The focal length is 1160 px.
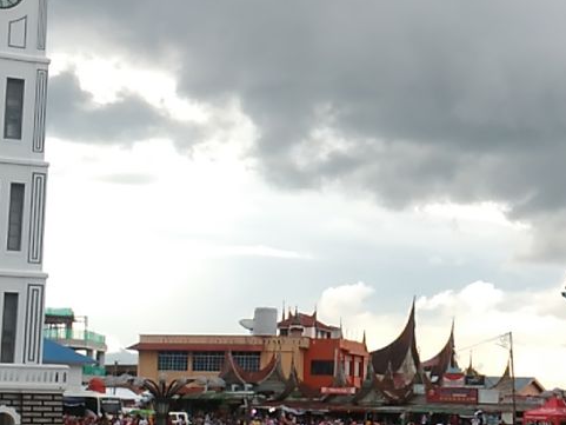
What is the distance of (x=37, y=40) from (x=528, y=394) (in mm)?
32139

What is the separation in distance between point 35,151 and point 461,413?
21.3m

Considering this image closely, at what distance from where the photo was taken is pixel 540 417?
1463 inches

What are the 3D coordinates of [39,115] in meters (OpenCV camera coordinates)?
(-7.99, -3.15, 38.94)

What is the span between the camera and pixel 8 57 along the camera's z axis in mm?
38787

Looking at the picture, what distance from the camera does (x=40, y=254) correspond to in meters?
38.7

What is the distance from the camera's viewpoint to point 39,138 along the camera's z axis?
1531 inches

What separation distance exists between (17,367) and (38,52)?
10413 millimetres

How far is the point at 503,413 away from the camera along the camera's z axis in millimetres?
48599

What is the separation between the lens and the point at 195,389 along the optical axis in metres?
44.3

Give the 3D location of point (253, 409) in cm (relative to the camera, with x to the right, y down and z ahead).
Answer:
(-130, 870, 5128)

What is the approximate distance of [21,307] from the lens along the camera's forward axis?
38466 mm

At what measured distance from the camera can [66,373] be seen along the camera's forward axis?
1540 inches

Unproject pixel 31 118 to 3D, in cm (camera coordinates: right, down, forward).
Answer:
(-824, -307, 3883)

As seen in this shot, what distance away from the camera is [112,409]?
5818 centimetres
